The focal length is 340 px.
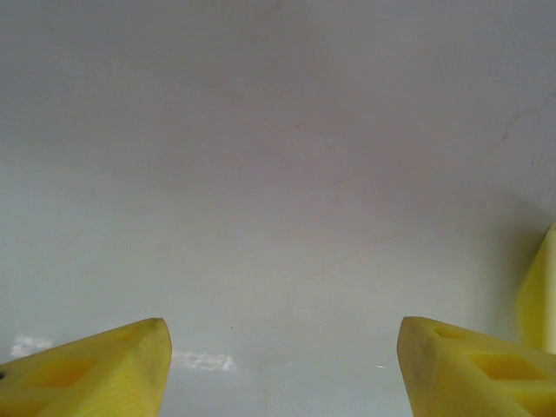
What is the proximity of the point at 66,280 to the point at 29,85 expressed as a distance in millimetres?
91

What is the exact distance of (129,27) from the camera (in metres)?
0.164

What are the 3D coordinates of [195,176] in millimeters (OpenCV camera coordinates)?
(-44, -16, 180)

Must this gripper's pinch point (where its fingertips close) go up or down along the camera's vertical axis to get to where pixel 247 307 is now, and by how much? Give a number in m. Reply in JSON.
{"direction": "down", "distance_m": 0.022}

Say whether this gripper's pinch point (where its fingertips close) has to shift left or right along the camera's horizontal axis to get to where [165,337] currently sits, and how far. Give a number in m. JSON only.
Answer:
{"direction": "left", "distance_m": 0.032}

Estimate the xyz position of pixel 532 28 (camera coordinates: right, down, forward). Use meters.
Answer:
(0.190, -0.134, 0.253)

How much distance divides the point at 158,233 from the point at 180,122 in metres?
0.058

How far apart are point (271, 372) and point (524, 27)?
0.301m

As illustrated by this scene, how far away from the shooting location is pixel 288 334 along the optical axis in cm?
20.6

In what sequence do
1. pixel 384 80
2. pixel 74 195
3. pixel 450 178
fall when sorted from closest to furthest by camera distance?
pixel 74 195, pixel 384 80, pixel 450 178

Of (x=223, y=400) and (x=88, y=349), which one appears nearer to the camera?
(x=88, y=349)

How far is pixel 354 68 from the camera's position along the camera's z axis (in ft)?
0.676

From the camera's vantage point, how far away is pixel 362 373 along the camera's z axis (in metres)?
0.227

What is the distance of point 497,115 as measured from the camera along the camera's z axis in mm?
249

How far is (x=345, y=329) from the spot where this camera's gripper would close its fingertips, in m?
0.140

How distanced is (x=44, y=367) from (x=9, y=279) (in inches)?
4.65

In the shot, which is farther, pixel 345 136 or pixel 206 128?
pixel 345 136

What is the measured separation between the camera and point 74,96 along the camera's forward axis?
15.9 cm

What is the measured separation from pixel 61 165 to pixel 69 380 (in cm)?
11.9

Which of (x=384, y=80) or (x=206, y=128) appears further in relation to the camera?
(x=384, y=80)

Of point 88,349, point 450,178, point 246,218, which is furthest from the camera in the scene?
point 450,178

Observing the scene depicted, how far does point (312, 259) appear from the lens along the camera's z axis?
207 millimetres

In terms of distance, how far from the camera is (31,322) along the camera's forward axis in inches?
6.33

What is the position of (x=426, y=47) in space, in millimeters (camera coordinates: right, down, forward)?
(98, -106, 222)

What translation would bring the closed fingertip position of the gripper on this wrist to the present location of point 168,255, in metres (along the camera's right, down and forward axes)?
(-0.059, -0.010, 0.085)

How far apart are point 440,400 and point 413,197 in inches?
6.84

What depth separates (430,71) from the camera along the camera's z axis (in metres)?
0.225
